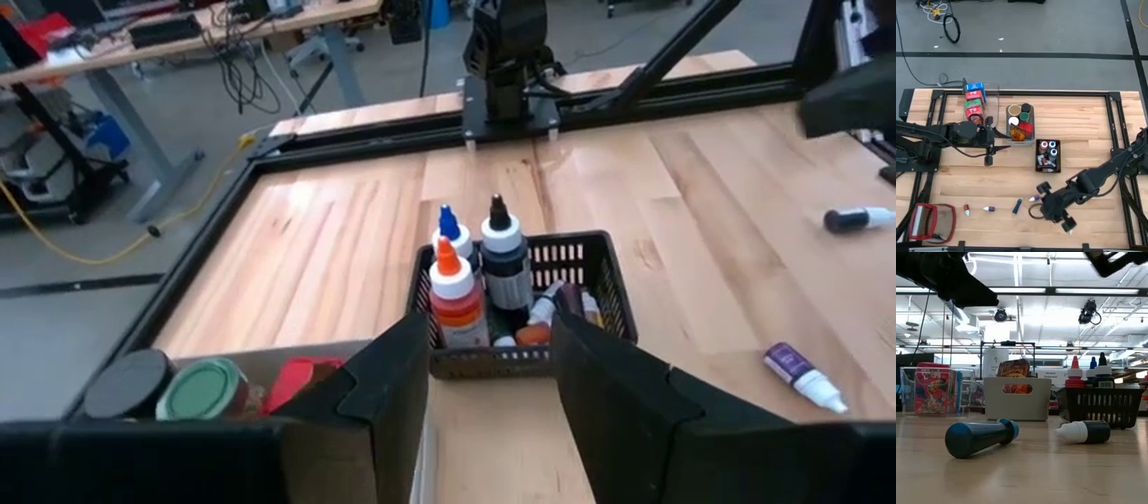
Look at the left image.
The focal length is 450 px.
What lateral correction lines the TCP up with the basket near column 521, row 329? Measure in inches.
Right: 1.6 in.
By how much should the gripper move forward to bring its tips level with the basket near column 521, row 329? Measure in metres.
Approx. 0.198 m.
